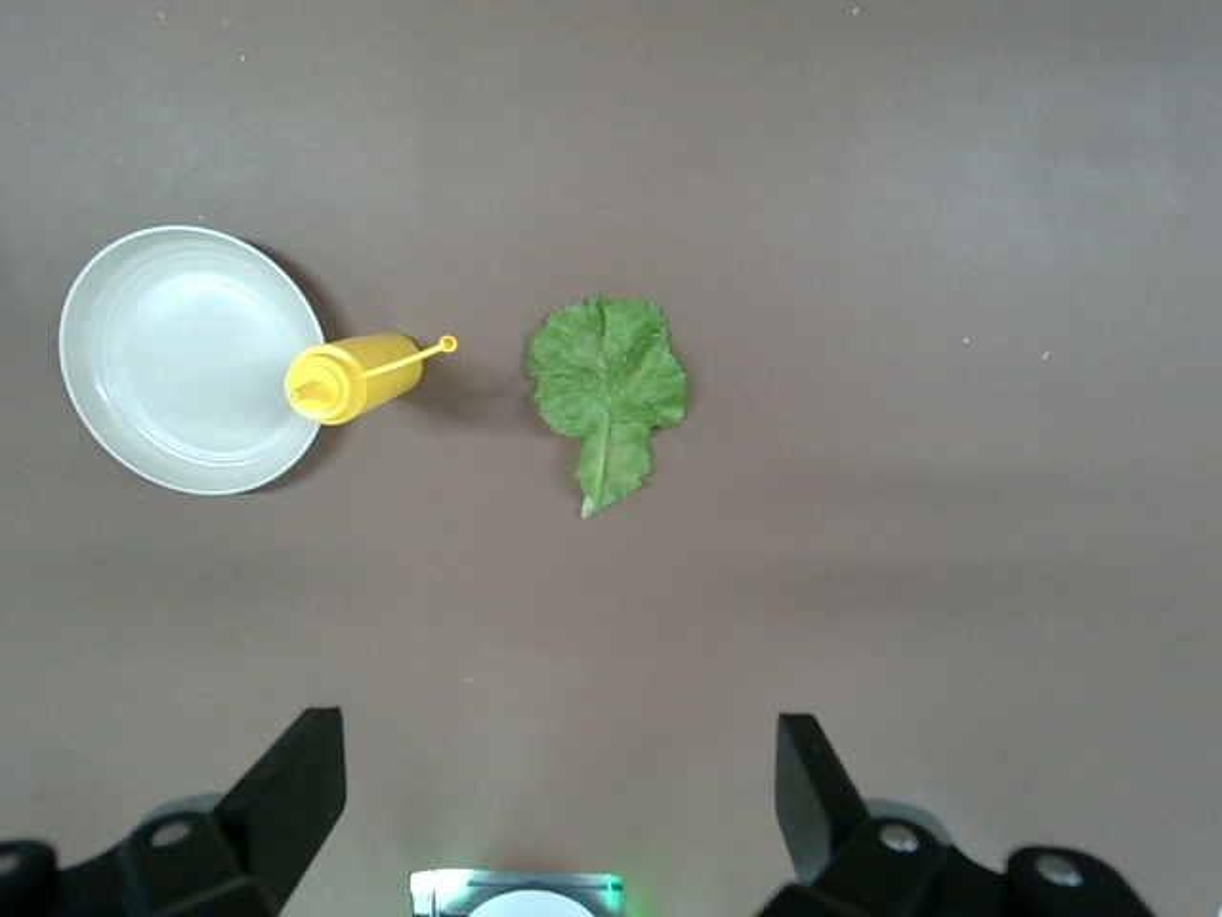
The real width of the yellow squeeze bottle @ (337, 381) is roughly 4.3 centimetres.
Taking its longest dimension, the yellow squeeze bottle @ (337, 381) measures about 9.9 centimetres.
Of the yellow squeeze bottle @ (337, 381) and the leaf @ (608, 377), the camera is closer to the yellow squeeze bottle.
